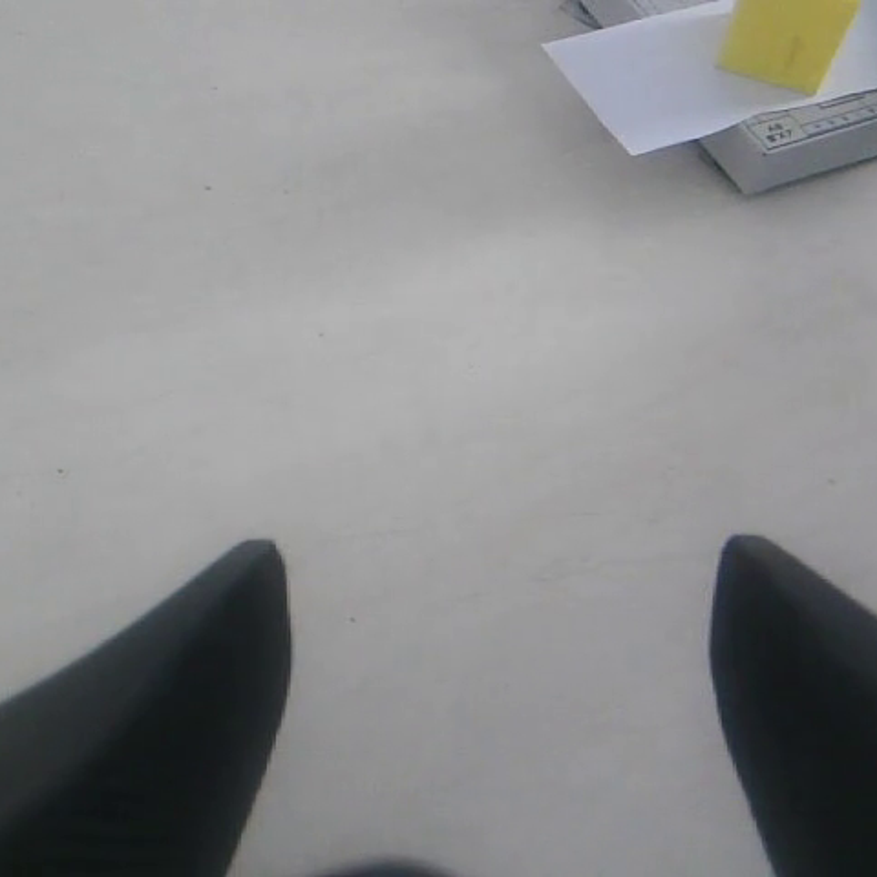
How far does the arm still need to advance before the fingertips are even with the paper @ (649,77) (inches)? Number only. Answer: 17.0
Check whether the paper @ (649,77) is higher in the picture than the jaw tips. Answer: Yes
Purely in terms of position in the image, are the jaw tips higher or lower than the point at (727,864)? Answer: Higher
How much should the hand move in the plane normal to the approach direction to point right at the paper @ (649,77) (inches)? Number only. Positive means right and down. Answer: [3.7, -2.6]
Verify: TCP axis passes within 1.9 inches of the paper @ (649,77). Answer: No
